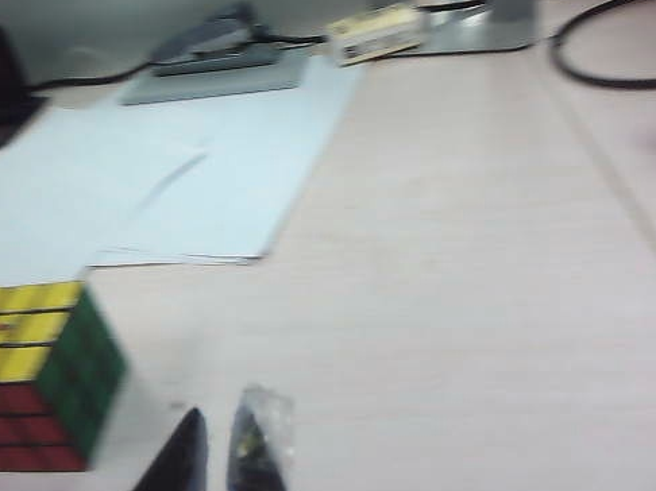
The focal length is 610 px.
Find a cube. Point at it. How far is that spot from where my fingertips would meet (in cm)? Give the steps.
Where the fingertips would meet: at (219, 413), depth ≈ 9.6 cm
Cube: at (23, 372), depth ≈ 23.7 cm
Forward = object depth − fingertip depth = 23.7 − 9.6 = 14.1 cm
Right of the fingertips ≈ -8.8 cm
Down from the fingertips ≈ 3.9 cm
Total distance = √(forward² + right² + down²) = √(14.1² + (-8.8)² + 3.9²) = 17.1 cm
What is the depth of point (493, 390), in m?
0.249
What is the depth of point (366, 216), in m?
0.365
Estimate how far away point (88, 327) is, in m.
0.277
